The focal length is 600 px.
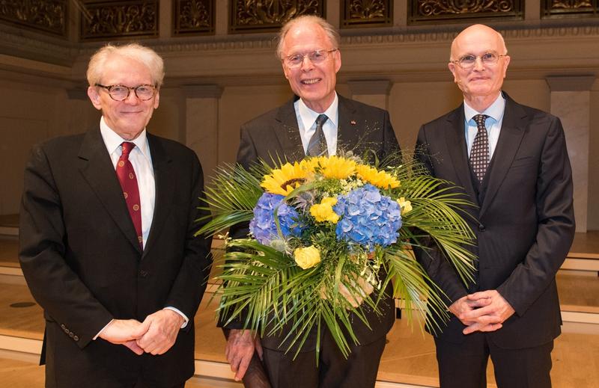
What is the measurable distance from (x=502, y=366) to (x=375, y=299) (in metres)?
0.53

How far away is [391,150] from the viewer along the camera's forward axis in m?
2.13

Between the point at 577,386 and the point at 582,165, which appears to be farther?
the point at 582,165

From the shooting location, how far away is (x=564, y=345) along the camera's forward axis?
416 centimetres

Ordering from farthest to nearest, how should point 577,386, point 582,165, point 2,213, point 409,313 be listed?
point 2,213 → point 582,165 → point 577,386 → point 409,313

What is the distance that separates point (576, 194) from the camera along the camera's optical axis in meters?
8.41

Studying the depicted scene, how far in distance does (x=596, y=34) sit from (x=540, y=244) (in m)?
6.39

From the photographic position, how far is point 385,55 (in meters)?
8.03

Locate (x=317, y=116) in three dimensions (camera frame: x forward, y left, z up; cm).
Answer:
(218, -7, 28)

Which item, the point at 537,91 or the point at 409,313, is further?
the point at 537,91

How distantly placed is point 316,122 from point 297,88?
0.46 ft

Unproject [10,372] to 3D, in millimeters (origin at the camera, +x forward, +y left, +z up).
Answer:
(3986, 1928, -1195)

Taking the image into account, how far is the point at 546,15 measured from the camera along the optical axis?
7555mm

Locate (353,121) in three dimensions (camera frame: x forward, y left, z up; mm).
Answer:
(2143, -195, 261)

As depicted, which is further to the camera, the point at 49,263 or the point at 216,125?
the point at 216,125

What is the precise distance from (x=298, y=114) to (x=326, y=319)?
0.92 m

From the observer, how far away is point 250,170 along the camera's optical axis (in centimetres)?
208

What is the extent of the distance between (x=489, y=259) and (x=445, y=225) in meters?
0.43

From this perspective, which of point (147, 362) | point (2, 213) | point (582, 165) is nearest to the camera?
point (147, 362)

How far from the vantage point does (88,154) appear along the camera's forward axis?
1.95 metres

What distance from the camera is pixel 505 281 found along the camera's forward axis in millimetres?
2047

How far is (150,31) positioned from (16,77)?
2.51m

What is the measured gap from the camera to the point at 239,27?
8719 mm
